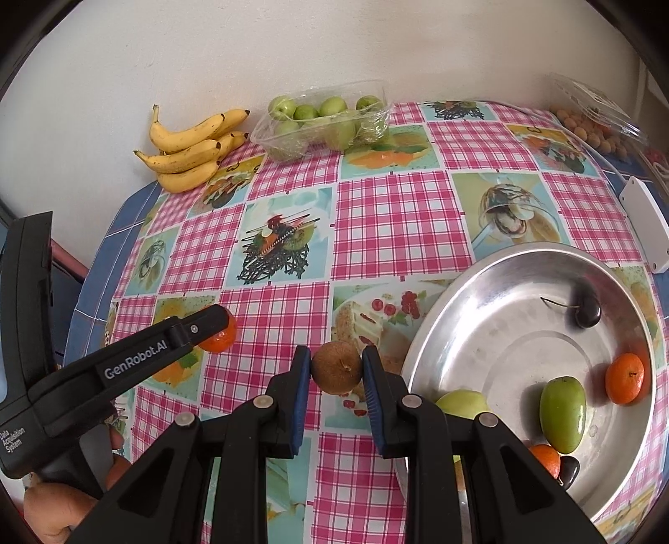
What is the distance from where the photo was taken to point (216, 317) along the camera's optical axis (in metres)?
0.16

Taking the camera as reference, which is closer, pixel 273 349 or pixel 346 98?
pixel 273 349

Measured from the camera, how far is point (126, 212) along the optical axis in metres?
0.51

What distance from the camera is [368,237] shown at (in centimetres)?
23.3

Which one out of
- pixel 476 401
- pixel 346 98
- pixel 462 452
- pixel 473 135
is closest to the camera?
pixel 462 452

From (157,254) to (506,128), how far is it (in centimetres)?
56.5

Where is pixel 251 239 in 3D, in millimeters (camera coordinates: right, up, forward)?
(-93, 54, 278)

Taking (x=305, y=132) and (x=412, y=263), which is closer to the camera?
(x=412, y=263)

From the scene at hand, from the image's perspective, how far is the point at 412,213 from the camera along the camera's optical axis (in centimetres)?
23.0

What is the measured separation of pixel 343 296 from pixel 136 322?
12.06 inches

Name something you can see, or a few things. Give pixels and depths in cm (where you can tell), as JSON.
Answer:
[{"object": "green fruit", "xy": [563, 414]}, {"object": "brown kiwi", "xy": [337, 367], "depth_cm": 11.0}, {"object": "steel bowl", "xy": [494, 276], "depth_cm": 15.8}, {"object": "dark cherry", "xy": [588, 312]}]

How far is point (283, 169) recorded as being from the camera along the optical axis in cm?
32.2

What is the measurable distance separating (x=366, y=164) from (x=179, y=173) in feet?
1.15

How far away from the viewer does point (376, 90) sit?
11.90 inches

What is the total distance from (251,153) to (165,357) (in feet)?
1.30

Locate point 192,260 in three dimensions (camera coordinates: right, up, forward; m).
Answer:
(-0.185, 0.035, 0.298)

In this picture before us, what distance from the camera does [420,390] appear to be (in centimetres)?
14.6

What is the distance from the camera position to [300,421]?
7.7cm
